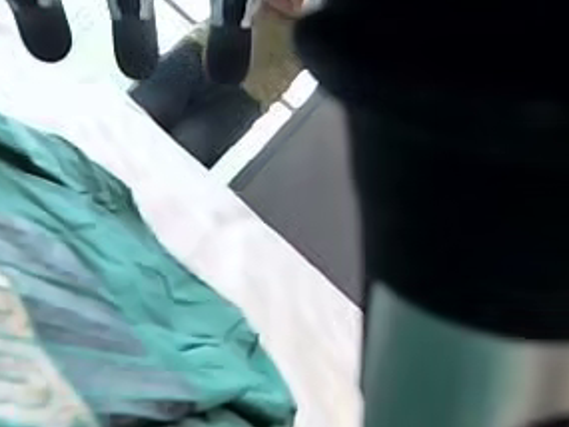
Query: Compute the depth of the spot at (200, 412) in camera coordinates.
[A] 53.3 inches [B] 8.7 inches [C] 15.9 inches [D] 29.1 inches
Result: [B] 8.7 inches
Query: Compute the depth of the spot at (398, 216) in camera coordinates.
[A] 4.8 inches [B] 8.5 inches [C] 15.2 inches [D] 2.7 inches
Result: [D] 2.7 inches
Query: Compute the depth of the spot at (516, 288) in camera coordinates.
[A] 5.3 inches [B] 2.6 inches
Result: [B] 2.6 inches
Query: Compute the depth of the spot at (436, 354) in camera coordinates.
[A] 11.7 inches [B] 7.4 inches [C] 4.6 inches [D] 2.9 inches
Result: [D] 2.9 inches
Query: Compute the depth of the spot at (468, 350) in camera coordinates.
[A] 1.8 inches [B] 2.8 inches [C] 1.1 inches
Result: [B] 2.8 inches
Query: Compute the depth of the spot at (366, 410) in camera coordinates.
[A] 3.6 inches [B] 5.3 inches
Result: [A] 3.6 inches
